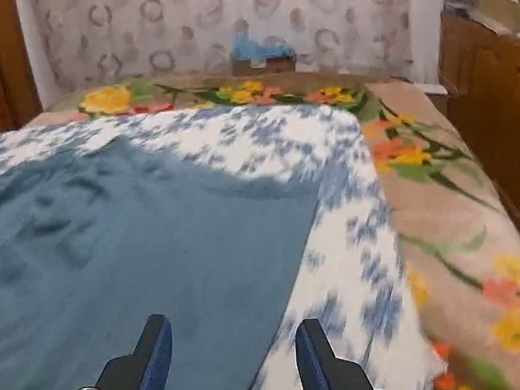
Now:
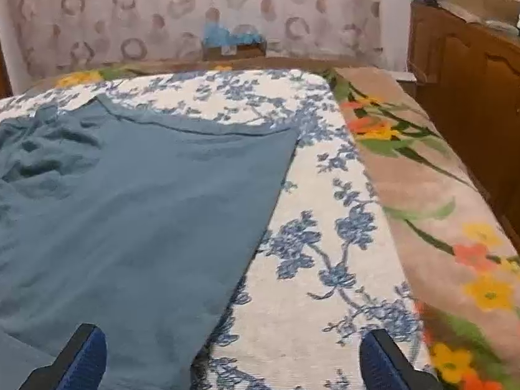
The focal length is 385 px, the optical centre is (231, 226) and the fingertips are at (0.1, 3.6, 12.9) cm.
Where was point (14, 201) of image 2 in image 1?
[32, 260]
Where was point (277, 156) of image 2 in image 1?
[305, 218]
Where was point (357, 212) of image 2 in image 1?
[385, 294]
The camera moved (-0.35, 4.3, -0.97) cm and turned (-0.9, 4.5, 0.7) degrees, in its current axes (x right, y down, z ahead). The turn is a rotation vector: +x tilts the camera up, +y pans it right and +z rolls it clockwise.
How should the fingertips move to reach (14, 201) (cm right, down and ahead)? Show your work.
Same point in image 1: (32, 260)
Lens distortion: too large to triangulate
Depth ≈ 24.9 cm
Right of the camera ≈ -16.0 cm
Down from the camera ≈ -1.8 cm
Offset = (right, down, depth) - fingertips = (-16.0, -1.8, 24.9) - (0.1, 3.6, 12.9) = (-16.1, -5.4, 12.0) cm
Would the fingertips close on that exact spot? no
